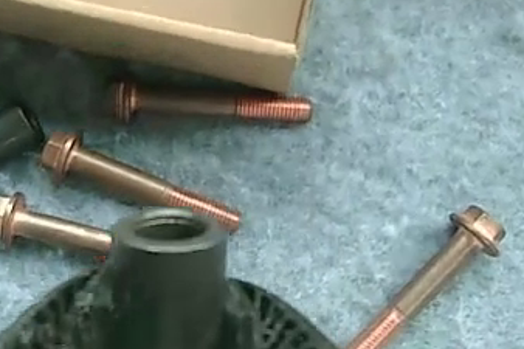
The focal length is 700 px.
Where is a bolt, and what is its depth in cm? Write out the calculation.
Location: (476, 234)
Opposite edges: (350, 341), (492, 219)
Span in pixels = √((492 − 350)² + (341 − 219)²) = 187 px
Real span ≈ 6.5 cm
Depth = focal length × real span ÷ span in pixels = 700 × 6.5 ÷ 187 = 24.3 cm
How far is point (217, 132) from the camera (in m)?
0.260
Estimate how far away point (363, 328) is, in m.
0.250
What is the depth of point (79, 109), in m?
0.263
